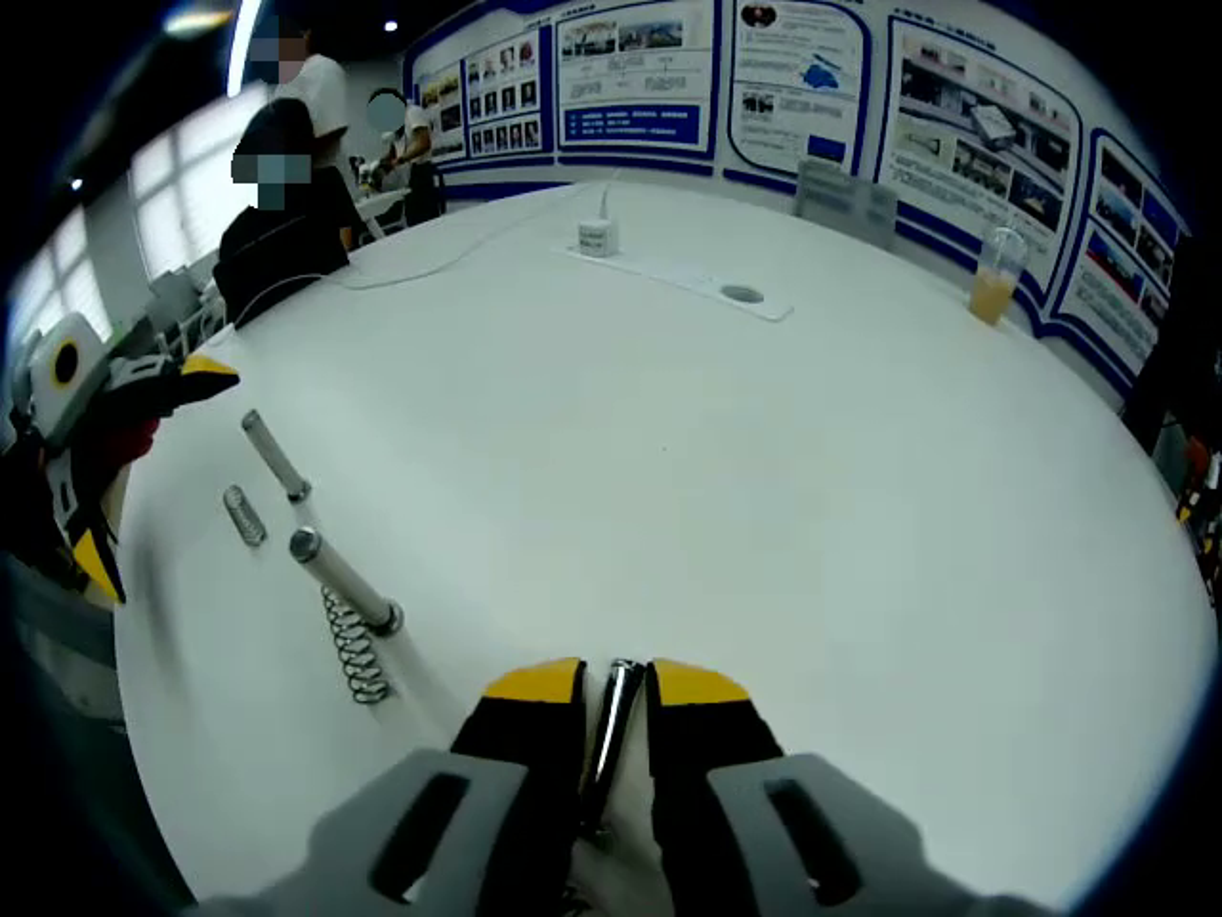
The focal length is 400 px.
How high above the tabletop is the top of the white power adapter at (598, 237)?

It reaches 4.1 cm.

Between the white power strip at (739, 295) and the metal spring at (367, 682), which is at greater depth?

The white power strip is farther.

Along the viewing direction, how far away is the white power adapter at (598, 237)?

About 36.8 cm.

